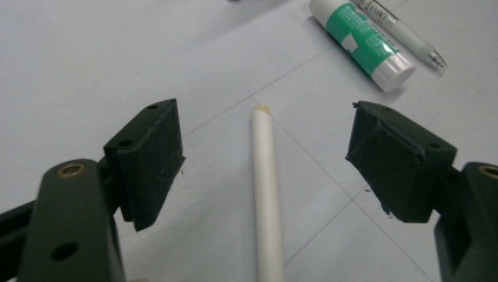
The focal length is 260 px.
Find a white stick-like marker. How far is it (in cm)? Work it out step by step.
Position in the image: (268, 232)
Edge pixels: (255, 194), (277, 193)
Apparent size = √((277 − 255)² + (194 − 193)²) = 22 px
Physical size ≈ 1.2 cm
Depth = focal length × physical size / apparent size = 260 × 1.2 / 22 = 14.2 cm
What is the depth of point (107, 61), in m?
0.182
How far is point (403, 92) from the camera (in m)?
0.187
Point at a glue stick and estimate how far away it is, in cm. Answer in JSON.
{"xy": [377, 55], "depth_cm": 17.5}
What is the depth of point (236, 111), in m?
0.169
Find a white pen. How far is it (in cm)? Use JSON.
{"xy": [395, 26], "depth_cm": 21.4}
